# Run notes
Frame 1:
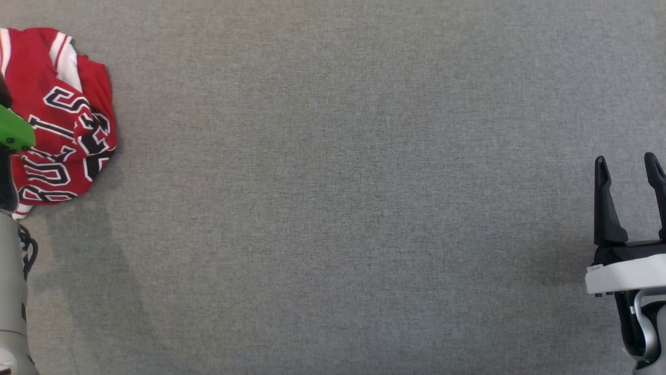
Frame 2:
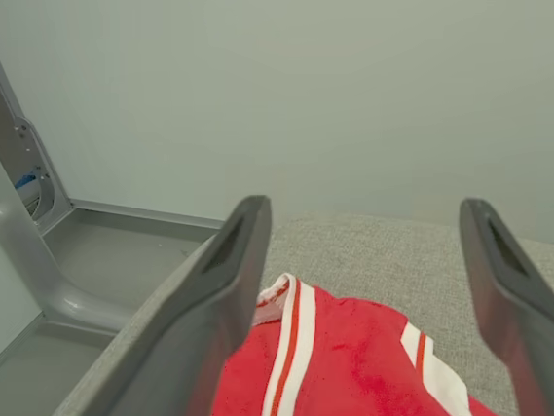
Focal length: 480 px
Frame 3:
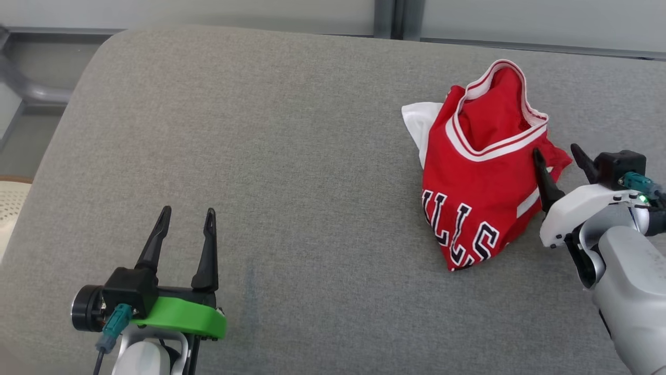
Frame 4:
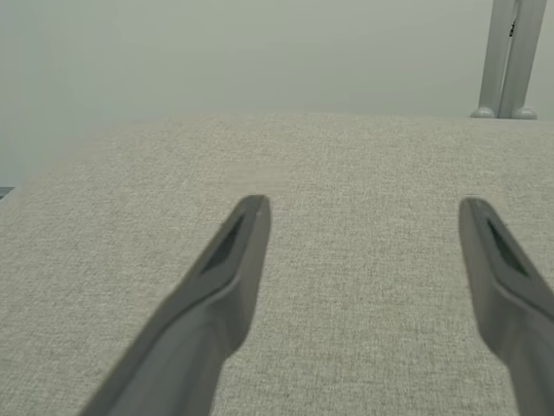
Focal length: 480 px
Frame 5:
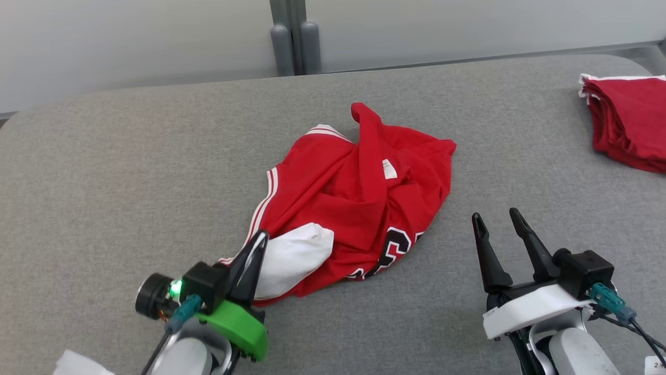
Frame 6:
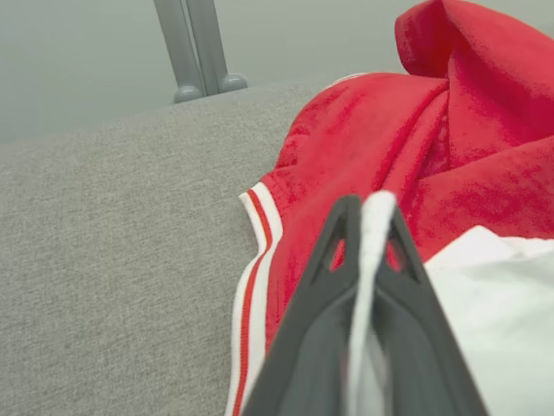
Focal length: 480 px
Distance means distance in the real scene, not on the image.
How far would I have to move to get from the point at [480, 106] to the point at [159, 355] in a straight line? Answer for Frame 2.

Roughly 21.2 in in a straight line.

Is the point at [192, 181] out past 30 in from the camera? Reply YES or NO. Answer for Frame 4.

NO.

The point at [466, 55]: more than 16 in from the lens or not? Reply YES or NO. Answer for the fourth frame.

YES.

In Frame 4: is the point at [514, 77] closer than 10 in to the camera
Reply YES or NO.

NO.

